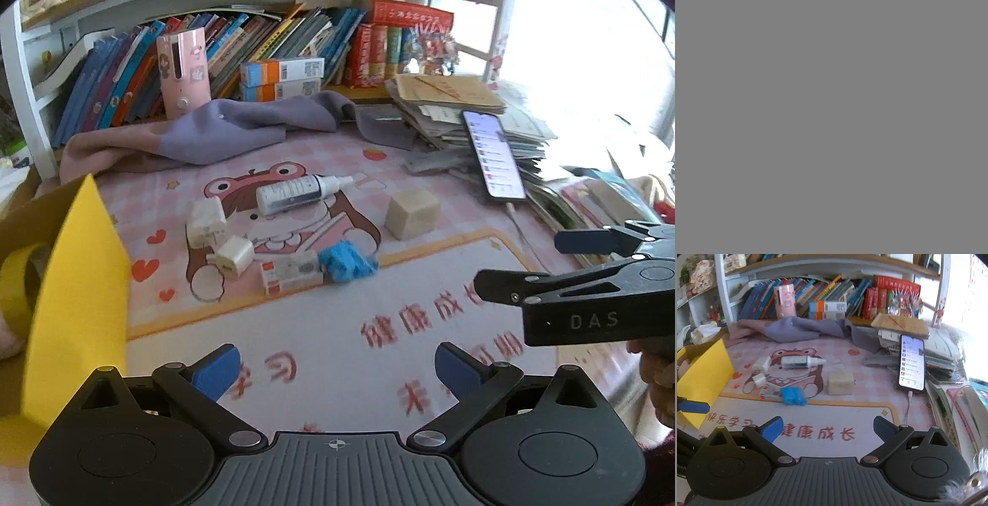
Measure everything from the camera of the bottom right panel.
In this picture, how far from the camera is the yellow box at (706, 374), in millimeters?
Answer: 254mm
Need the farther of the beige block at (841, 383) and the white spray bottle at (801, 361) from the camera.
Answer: the white spray bottle
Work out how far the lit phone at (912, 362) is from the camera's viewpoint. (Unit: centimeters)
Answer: 31.7cm
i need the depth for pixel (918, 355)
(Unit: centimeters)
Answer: 31.9cm
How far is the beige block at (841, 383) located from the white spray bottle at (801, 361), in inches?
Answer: 5.0in
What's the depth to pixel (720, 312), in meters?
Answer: 0.648m
